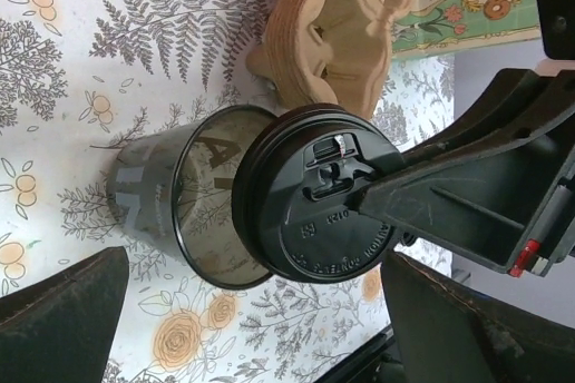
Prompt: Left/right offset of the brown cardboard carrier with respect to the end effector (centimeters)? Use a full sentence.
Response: With respect to the gripper tips, the lateral displacement of the brown cardboard carrier is 6.1cm to the right.

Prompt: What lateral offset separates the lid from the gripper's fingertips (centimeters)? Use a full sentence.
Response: For the fingers to line up with the lid, the hand should shift 3.2cm to the right.

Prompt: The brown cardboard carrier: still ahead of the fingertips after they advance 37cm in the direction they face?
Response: No

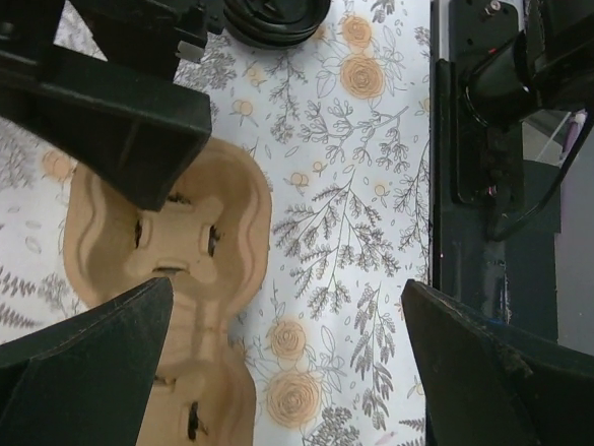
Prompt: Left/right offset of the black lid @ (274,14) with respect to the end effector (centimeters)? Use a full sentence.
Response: With respect to the gripper tips, the lateral displacement of the black lid @ (274,14) is 1.3cm to the left.

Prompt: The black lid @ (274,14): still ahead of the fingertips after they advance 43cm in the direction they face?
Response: No

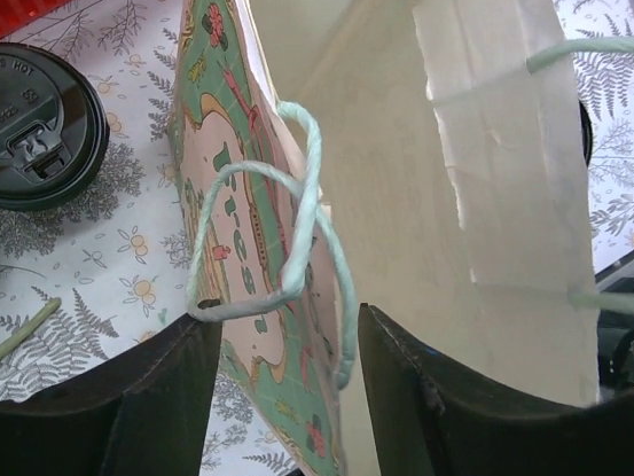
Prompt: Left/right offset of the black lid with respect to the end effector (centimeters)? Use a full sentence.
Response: With respect to the gripper tips, the lateral displacement of the black lid is 14.8cm to the left.

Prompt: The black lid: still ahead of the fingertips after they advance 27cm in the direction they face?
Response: No

